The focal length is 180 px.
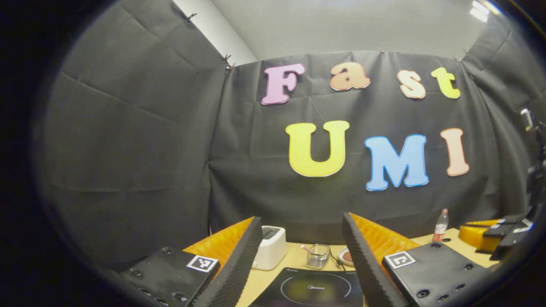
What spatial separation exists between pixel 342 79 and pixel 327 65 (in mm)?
189

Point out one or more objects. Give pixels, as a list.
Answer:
- black induction cooktop [309, 299]

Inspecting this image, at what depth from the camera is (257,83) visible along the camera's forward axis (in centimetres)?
116.8

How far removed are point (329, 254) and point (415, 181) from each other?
24.22 inches

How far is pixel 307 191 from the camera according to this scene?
876 mm

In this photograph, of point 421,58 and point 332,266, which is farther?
point 421,58

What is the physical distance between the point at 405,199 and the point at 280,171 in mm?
710

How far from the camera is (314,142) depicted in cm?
92.2

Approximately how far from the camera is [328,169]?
0.862 meters

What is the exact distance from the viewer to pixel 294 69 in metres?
1.090

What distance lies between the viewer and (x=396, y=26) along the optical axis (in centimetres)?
113.0

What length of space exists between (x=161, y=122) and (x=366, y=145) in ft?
3.586

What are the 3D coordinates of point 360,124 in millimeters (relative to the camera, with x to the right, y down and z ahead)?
(481, -179, 850)

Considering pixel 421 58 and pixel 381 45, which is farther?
pixel 381 45

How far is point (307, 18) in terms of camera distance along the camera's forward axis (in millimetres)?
1503

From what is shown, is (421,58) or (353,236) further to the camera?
(421,58)

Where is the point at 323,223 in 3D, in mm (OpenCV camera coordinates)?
(252, 421, 806)

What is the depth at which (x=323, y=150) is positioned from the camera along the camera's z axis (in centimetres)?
89.7
